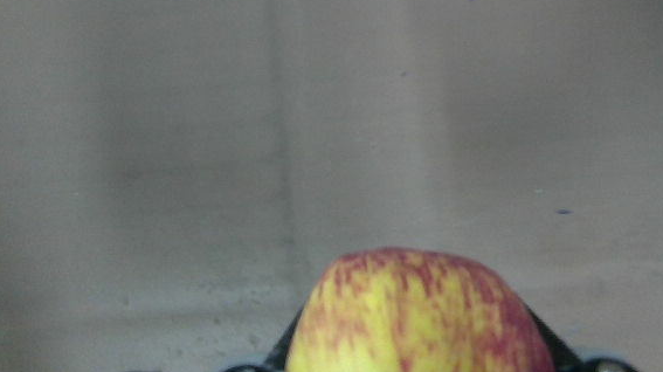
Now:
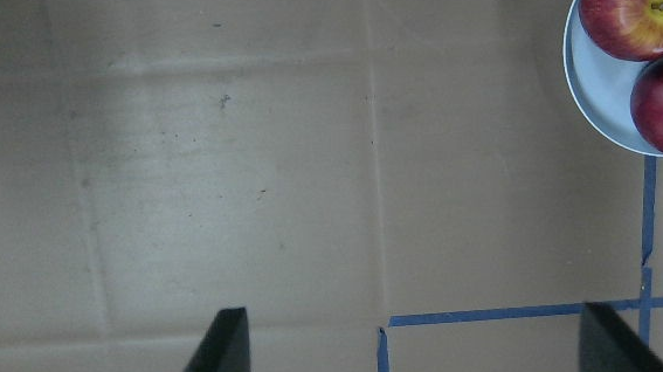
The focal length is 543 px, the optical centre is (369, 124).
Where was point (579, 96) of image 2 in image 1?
out of view
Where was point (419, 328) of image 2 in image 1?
out of view
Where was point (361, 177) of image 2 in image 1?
out of view
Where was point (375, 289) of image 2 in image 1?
out of view
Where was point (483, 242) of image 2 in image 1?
out of view
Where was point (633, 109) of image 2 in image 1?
out of view
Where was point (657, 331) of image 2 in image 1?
out of view
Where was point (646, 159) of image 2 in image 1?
out of view
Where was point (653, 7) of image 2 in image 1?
out of view
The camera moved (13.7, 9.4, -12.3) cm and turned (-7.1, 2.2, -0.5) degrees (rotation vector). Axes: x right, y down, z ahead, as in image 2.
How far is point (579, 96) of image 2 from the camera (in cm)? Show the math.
Same point in image 1: out of view, so can't triangulate
Estimated depth ≈ 43.2 cm
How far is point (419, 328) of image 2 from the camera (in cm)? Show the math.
Same point in image 1: out of view, so can't triangulate
Estimated depth ≈ 48.7 cm
